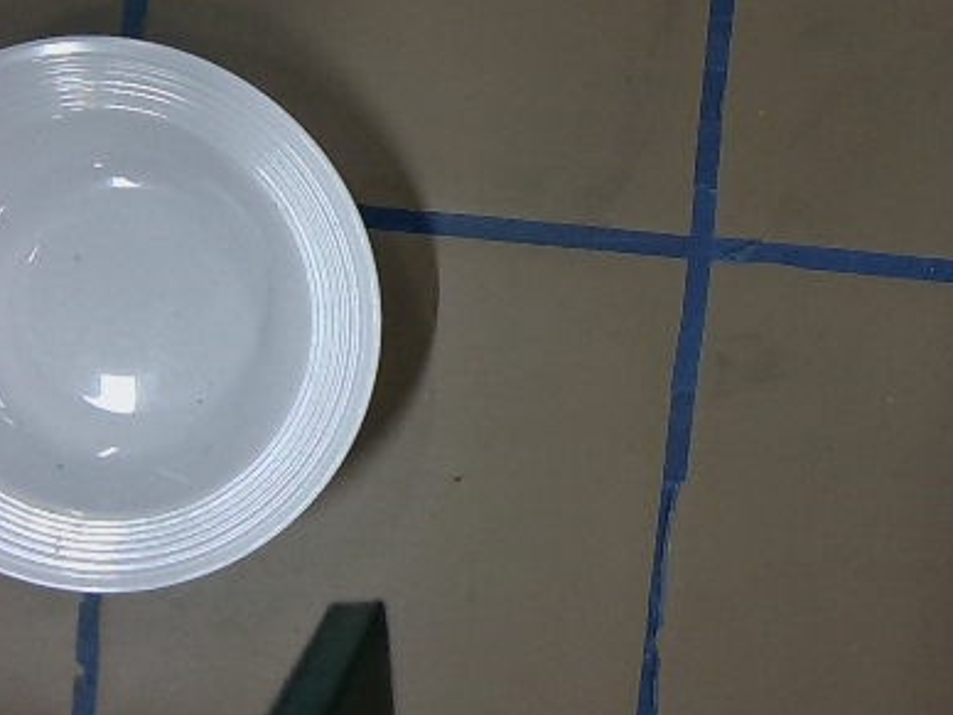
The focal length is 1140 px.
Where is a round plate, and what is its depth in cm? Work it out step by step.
Pixel: (119, 283)
Endpoints: (117, 40), (117, 588)
Apparent span = 588 - 40 = 548 px
True span ≈ 22.3 cm
Distance from the camera = focal length × true span / apparent span = 1140 × 22.3 / 548 = 46.4 cm
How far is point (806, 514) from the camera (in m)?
0.502
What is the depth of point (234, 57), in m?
0.482
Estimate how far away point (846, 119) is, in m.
0.490
